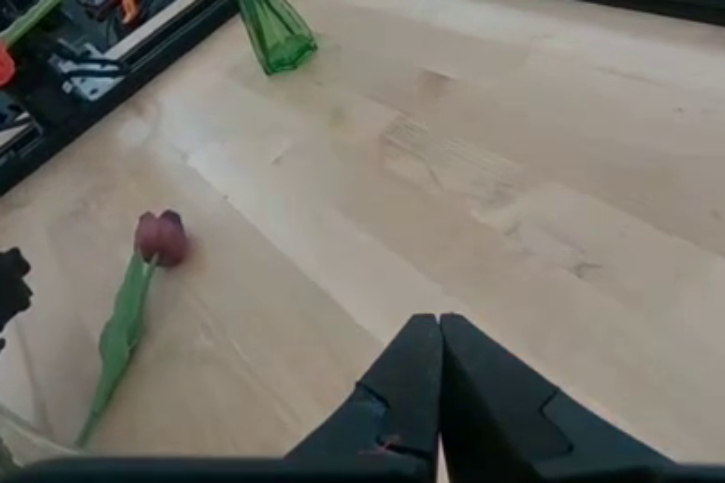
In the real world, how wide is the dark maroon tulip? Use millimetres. 37
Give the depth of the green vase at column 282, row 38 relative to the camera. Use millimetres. 555
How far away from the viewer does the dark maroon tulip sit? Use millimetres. 427
